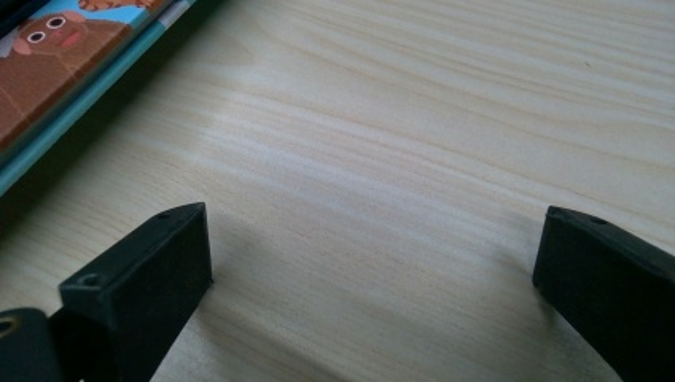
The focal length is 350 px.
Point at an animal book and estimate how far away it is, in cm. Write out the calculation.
Position in the image: (74, 46)
Edge pixels: (23, 23), (96, 96)
Apparent span = sqrt((96 - 23)^2 + (96 - 23)^2) = 103 px
True span: about 3.1 cm
Depth = focal length * true span / apparent span = 350 * 3.1 / 103 = 10.5 cm
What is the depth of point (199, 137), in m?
0.120
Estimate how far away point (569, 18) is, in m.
0.150
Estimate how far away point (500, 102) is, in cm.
12.8
